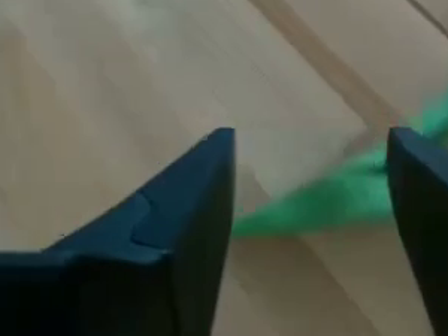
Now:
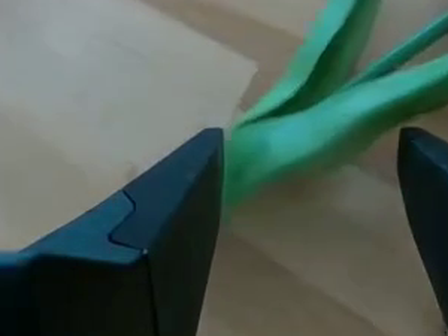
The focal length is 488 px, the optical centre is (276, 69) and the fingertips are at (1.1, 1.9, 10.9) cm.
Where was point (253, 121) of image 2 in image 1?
[358, 173]
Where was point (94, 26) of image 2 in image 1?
[247, 49]
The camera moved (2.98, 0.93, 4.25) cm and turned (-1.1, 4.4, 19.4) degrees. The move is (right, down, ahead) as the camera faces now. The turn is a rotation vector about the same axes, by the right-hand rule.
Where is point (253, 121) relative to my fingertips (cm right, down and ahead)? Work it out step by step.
Same point in image 1: (358, 173)
Lens distortion: small
Without the rotation = (358, 173) rotated by (1.1, -4.4, -19.4) degrees = (348, 136)
Shift in x = 348 - 253 = 95 px
Pixels from centre = 348 - 276 = 72 px
Depth = (focal length · move right - pixels from centre · move ahead) / shift = (488 · 2.98 - 72 · 4.25) / 95 = (1454.24 - 306) / 95 = 1148.24 / 95 = 12.1 cm
Right of the camera = (x - centre x) · depth / focal length = (253 - 276) · 12.1 / 488 = -0.6 cm
Down from the camera = (y - centre y) · depth / focal length = (121 - 69) · 12.1 / 488 = 1.3 cm
Offset = (right, down, depth) - fingertips = (-0.6, 1.3, 12.1) - (1.1, 1.9, 10.9) = (-1.7, -0.6, 1.2) cm
Between the fingers? maybe
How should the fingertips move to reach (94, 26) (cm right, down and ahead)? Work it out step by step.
Same point in image 1: (247, 49)
Lens distortion: small
Without the rotation = (247, 49) rotated by (1.1, -4.4, -19.4) degrees = (203, 57)
Shift in x = 203 - 94 = 109 px
Pixels from centre = 203 - 276 = -73 px
Depth = (focal length · move right - pixels from centre · move ahead) / shift = (488 · 2.98 - (-73) · 4.25) / 109 = (1454.24 - (-310.25)) / 109 = 1764.49 / 109 = 16.2 cm
Right of the camera = (x - centre x) · depth / focal length = (94 - 276) · 16.2 / 488 = -6.0 cm
Down from the camera = (y - centre y) · depth / focal length = (26 - 69) · 16.2 / 488 = -1.4 cm
Offset = (right, down, depth) - fingertips = (-6.0, -1.4, 16.2) - (1.1, 1.9, 10.9) = (-7.1, -3.3, 5.3) cm
Between the fingers? no
